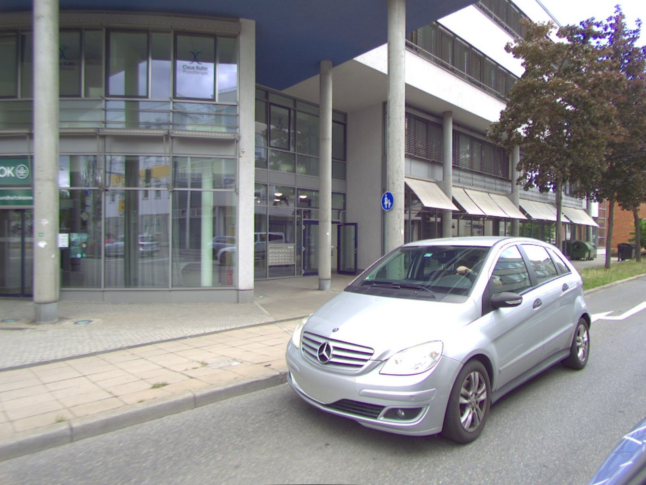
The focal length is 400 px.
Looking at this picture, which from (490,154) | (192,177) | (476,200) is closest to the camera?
(192,177)

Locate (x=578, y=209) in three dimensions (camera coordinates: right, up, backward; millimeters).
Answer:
(19287, 2395, -30640)

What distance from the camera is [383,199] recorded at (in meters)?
8.90

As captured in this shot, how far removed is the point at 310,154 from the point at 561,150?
9110 mm

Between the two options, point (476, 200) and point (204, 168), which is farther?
point (476, 200)

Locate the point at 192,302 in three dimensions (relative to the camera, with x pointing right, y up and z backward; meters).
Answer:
(-3.22, -1.44, -9.85)

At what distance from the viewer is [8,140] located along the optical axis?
9801 mm

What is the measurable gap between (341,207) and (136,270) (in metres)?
10.0

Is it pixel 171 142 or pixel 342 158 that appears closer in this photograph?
pixel 171 142

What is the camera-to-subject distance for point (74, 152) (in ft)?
32.0

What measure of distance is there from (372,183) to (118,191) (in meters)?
10.0

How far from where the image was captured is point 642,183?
754 inches

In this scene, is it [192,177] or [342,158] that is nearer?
[192,177]

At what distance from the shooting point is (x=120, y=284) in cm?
1030

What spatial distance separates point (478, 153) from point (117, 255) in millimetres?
17307

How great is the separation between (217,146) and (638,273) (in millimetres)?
18904

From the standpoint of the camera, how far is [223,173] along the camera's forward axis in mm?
11121

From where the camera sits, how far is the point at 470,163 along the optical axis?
2010 centimetres

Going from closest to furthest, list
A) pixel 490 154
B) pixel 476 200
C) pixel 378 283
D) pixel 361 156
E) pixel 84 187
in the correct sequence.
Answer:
pixel 378 283, pixel 84 187, pixel 361 156, pixel 476 200, pixel 490 154

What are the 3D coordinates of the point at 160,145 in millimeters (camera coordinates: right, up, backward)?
(-4058, 2317, -9876)

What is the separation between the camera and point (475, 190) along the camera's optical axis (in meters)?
20.0

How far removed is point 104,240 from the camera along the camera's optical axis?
32.0 feet

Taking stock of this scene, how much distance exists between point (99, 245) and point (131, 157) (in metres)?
2.33
